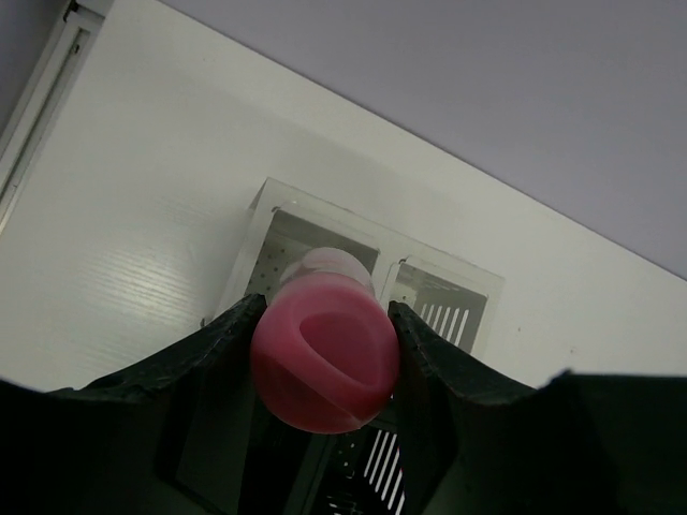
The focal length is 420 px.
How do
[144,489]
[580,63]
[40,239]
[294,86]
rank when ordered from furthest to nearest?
[294,86], [40,239], [580,63], [144,489]

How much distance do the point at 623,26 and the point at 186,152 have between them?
32.8cm

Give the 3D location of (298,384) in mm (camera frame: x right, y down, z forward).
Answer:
(-13, 35, 119)

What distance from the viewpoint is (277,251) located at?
0.377 meters

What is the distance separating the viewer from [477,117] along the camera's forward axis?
37.3cm

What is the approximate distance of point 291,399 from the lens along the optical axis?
0.121 metres

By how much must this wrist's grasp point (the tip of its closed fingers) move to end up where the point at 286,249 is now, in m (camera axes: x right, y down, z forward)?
(-0.045, -0.027, 0.229)

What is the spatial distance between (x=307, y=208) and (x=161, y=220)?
0.163m

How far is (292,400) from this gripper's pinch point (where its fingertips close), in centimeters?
3.8

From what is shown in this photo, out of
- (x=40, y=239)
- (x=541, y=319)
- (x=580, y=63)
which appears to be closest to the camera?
(x=580, y=63)

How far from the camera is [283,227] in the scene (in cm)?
30.1

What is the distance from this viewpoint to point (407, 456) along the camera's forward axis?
0.332 feet

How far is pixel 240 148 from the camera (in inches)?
15.15

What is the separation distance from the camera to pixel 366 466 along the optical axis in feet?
1.240

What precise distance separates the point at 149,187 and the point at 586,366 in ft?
1.700

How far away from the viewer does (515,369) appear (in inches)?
18.60

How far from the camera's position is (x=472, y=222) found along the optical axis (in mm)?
459

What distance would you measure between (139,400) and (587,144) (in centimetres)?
39.7

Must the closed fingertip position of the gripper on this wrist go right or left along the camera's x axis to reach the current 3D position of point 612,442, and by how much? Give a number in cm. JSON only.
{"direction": "right", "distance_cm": 2.6}

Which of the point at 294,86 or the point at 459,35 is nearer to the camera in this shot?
the point at 459,35

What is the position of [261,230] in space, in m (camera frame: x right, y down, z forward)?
(-0.051, -0.019, 0.261)

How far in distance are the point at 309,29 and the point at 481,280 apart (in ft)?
0.783

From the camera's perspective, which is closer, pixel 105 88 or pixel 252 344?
pixel 252 344

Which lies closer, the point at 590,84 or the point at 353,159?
the point at 590,84

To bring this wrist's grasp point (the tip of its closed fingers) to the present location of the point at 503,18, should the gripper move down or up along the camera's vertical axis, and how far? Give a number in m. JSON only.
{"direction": "up", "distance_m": 0.168}

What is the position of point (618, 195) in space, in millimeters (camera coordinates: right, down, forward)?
(275, -65, 417)

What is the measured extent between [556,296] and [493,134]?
0.720 feet
